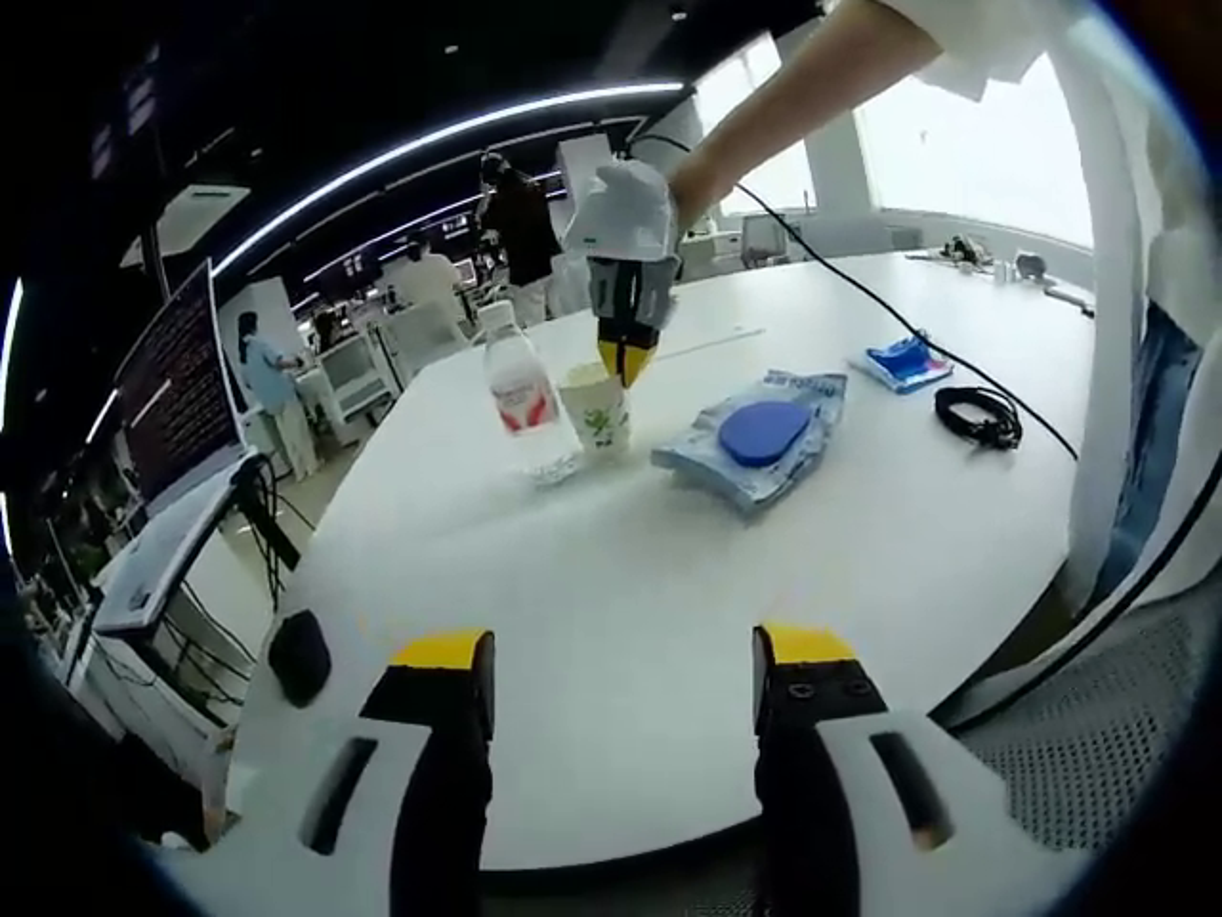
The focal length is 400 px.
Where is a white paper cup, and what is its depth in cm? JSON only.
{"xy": [596, 407], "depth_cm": 36.9}
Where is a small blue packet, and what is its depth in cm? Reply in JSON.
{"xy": [902, 362], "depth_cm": 40.4}
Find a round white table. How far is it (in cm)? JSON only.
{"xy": [631, 612], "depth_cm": 24.3}
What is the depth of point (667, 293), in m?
0.31
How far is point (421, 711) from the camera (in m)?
0.07
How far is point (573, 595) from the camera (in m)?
0.27
